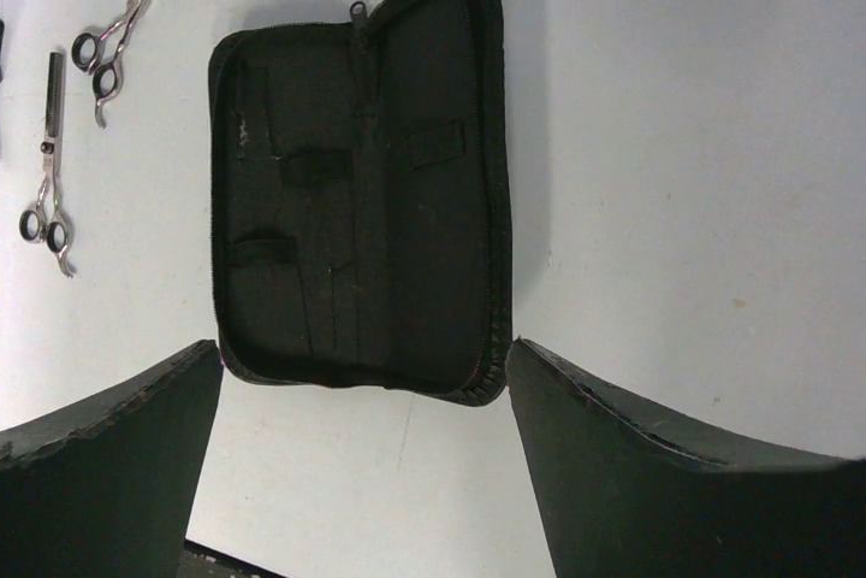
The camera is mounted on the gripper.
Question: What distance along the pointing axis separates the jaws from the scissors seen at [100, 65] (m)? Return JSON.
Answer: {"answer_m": 0.281}

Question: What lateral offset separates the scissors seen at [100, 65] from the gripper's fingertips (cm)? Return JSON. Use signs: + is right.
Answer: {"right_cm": -19.2}

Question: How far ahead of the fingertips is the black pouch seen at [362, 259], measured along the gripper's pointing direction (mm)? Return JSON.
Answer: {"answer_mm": 127}

